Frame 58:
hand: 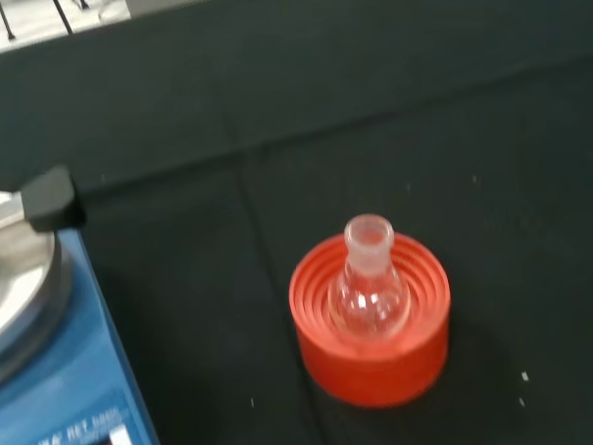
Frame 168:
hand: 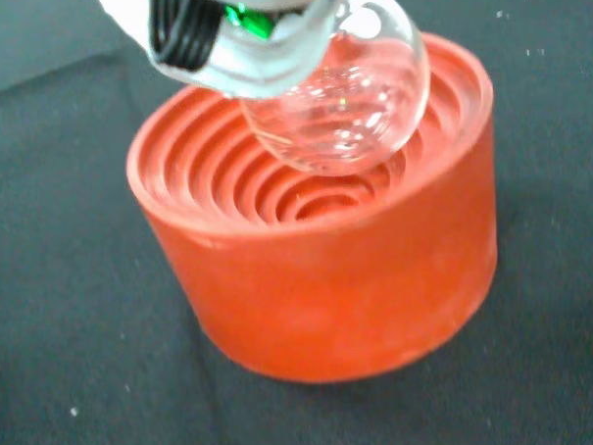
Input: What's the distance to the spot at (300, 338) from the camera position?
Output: 0.141 m
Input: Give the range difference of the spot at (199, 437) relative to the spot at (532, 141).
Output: -0.059 m
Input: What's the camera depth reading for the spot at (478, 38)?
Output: 0.276 m
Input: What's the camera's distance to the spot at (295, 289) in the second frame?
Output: 0.131 m
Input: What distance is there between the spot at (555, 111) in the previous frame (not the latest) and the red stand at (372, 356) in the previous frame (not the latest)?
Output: 0.324 m
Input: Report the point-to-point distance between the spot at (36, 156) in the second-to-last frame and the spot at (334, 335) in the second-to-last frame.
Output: 0.384 m
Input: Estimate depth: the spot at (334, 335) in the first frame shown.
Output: 0.343 m
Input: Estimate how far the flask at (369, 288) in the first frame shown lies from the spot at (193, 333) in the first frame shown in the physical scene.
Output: 0.138 m
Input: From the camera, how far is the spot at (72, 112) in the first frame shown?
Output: 0.634 m
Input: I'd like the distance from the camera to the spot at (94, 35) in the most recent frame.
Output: 0.403 m
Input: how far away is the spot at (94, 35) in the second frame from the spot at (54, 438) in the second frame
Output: 0.314 m
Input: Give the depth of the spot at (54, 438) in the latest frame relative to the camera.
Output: 0.157 m
